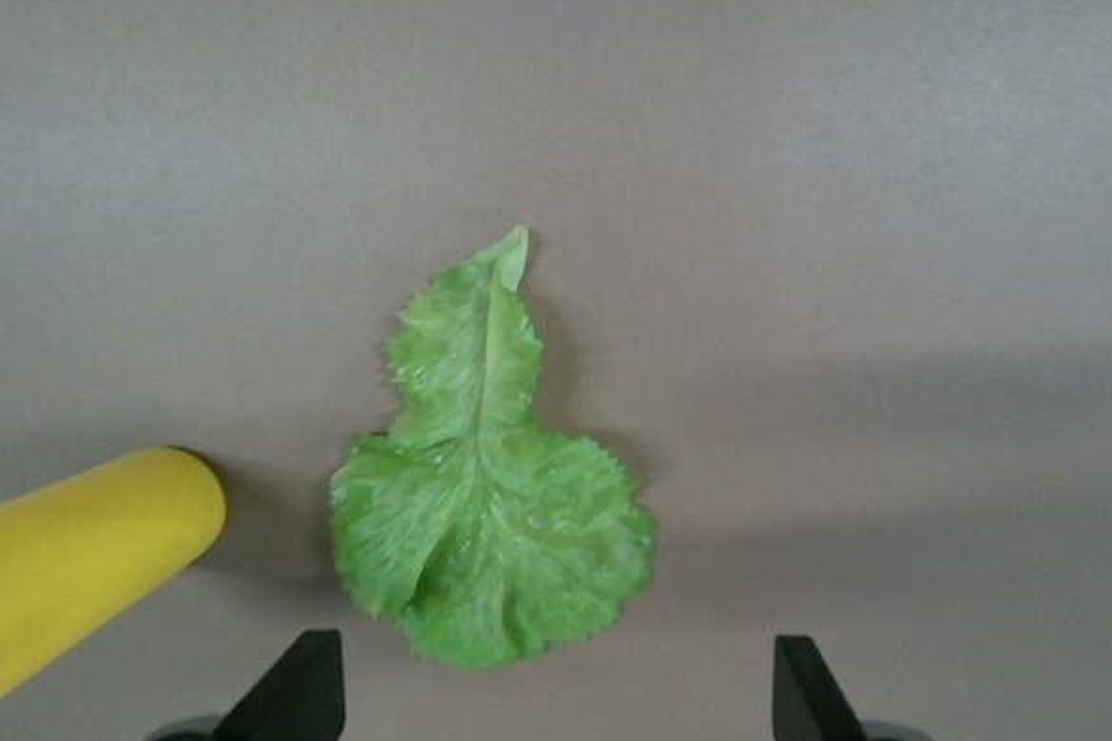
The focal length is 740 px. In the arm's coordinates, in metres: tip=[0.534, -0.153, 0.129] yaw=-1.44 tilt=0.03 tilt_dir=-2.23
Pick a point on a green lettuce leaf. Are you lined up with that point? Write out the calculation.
Green lettuce leaf: at (489, 506)
Going straight down, the gripper lands at: (575, 502)
Gap right in the picture ~ -0.033 m
Gap up in the picture ~ -0.002 m
Picture right, in the arm's axes = (cos(yaw), sin(yaw)) = (cos(-1.44), sin(-1.44)) = (0.130, -0.991)
Picture up, in the arm's axes = (-sin(yaw), cos(yaw)) = (0.991, 0.130)
Move = gap right * picture right + gap up * picture up = -0.033 * (0.130, -0.991) + (-0.002) * (0.991, 0.130) = (-0.006, 0.032) m
Target = tip + move = (0.534, -0.153) + (-0.006, 0.032) = (0.528, -0.121) m
Length of the move = sqrt((-0.006)**2 + 0.032**2) = 0.033 m
Lined up (within 0.02 m)? 0.033 >= 0.02, so no
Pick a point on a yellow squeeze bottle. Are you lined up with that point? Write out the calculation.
Yellow squeeze bottle: at (86, 553)
Going straight down, the gripper lands at: (575, 502)
Gap right in the picture ~ -0.142 m
Gap up in the picture ~ 0.005 m, ignoring height (the point only appears below the landing spot because of the viewpoint)
Picture right, in the arm's axes = (cos(yaw), sin(yaw)) = (cos(-1.44), sin(-1.44)) = (0.130, -0.991)
Picture up, in the arm's axes = (-sin(yaw), cos(yaw)) = (0.991, 0.130)
Move = gap right * picture right + gap up * picture up = -0.142 * (0.130, -0.991) + 0.005 * (0.991, 0.130) = (-0.014, 0.141) m
Target = tip + move = (0.534, -0.153) + (-0.014, 0.141) = (0.520, -0.012) m
Length of the move = sqrt((-0.014)**2 + 0.141**2) = 0.142 m
Lined up (within 0.02 m)? 0.142 >= 0.02, so no
